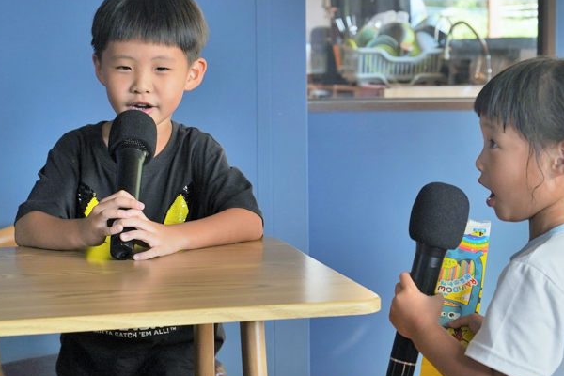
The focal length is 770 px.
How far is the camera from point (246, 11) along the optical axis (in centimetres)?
219

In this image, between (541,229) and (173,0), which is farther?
(173,0)

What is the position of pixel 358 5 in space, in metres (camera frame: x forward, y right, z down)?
(2.71, 0.27, -0.65)

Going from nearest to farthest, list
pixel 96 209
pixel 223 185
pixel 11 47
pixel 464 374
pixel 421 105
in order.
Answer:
pixel 464 374, pixel 96 209, pixel 223 185, pixel 11 47, pixel 421 105

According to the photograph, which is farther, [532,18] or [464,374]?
[532,18]

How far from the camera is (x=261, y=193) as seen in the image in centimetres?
222

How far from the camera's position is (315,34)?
2.70m

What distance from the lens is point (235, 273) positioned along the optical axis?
3.52ft

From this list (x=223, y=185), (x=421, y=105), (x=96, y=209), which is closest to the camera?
(x=96, y=209)

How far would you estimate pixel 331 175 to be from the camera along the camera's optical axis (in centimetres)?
264

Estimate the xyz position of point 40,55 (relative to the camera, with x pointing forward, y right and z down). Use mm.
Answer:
(2098, -646, -355)

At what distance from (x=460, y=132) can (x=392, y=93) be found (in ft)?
0.90

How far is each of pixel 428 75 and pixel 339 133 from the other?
410 millimetres

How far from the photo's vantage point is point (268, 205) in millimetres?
2221

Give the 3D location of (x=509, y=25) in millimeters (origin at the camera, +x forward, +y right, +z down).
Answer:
(2757, 828, -589)

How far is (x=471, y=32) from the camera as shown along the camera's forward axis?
2.77 m

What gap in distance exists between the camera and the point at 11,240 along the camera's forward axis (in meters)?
1.76

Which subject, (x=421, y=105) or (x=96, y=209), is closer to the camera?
(x=96, y=209)

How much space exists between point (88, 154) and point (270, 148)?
33.0 inches

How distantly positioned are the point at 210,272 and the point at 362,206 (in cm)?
163

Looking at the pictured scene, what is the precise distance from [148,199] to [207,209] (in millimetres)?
111

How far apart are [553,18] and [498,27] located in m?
0.19

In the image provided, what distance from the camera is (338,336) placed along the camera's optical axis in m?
2.71
